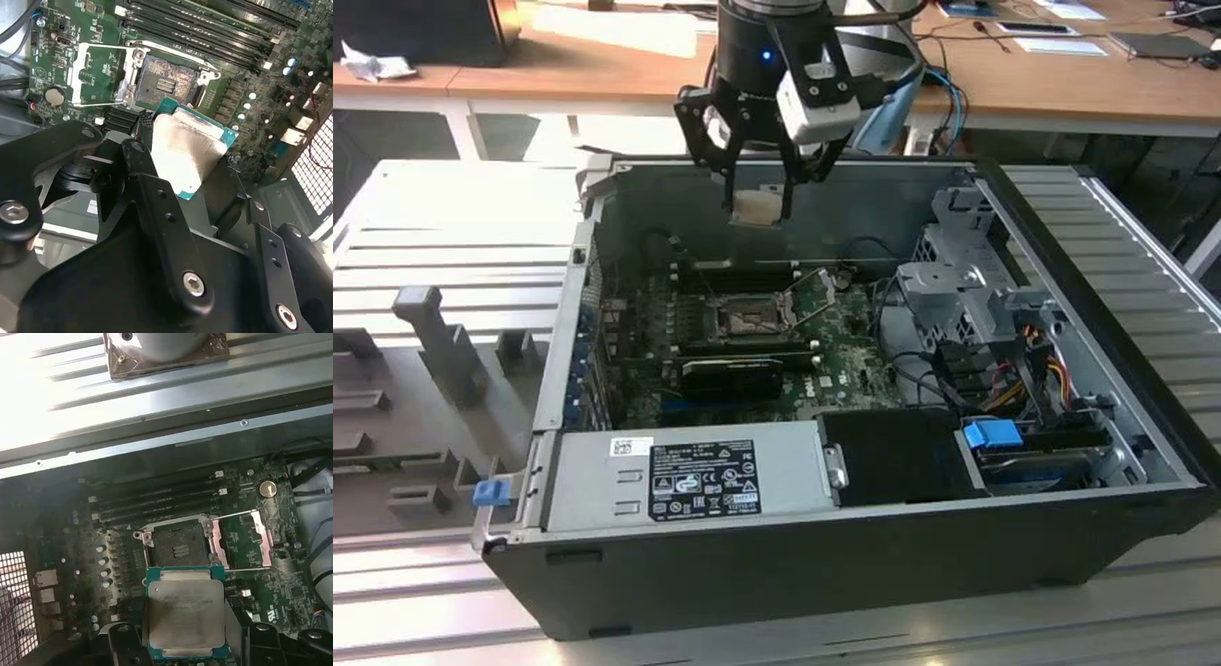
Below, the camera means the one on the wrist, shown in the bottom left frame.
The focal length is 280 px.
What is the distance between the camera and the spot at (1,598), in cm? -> ~24.2 cm
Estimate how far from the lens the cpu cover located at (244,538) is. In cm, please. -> ~31.9 cm
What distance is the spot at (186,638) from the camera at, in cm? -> ~15.3 cm
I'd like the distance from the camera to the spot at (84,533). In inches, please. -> ~12.8 in
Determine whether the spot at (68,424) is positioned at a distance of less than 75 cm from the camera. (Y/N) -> Y
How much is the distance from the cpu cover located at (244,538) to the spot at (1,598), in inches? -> ~9.9 in
